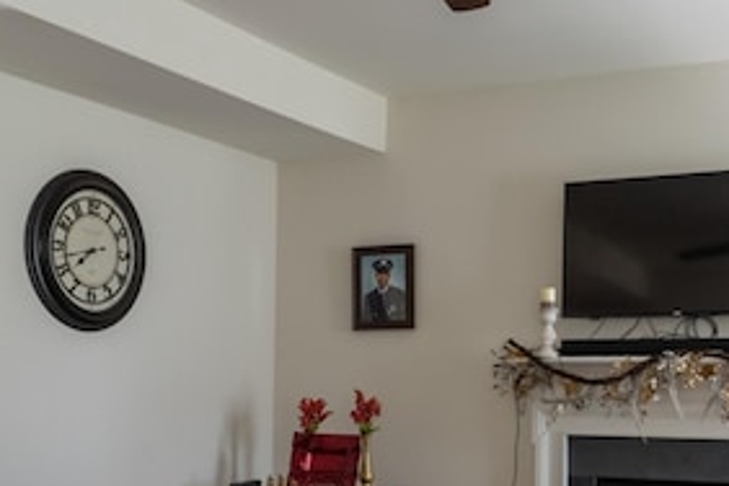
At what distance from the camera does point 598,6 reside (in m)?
4.04

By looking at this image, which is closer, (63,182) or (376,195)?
(63,182)

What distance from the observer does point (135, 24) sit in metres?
4.02

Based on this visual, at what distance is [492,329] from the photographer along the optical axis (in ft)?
16.4

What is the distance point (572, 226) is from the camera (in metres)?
4.79

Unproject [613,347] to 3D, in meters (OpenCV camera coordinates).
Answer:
(1.07, 0.44, 4.55)

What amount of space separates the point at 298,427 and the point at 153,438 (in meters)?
0.90

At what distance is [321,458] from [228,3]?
202 centimetres

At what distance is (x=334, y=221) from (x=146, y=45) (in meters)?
1.71

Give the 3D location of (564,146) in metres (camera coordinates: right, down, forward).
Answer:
(0.91, -0.44, 4.94)

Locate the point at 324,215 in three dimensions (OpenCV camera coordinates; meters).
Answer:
(-0.19, -0.13, 5.58)

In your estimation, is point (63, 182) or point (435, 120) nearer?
point (63, 182)

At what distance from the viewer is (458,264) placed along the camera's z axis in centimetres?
514

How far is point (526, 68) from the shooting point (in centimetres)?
484

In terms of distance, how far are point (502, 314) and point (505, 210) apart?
48 centimetres

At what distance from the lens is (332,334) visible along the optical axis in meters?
5.47

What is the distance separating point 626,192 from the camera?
184 inches

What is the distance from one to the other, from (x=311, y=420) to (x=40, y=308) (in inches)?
51.0

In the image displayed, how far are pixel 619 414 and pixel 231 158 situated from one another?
224 centimetres

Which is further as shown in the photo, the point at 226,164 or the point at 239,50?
the point at 226,164

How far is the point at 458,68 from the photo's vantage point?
4.88 meters
